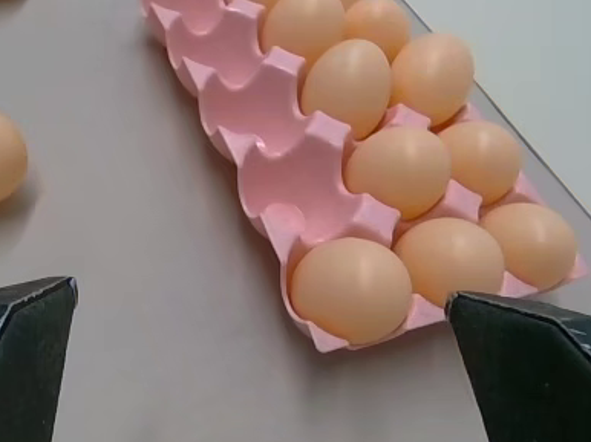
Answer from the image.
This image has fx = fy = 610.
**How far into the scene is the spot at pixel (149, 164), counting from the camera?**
26.9cm

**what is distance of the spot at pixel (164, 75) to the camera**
31.5cm

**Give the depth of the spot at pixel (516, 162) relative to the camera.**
27.9cm

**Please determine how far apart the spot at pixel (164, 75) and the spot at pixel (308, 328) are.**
17.3cm

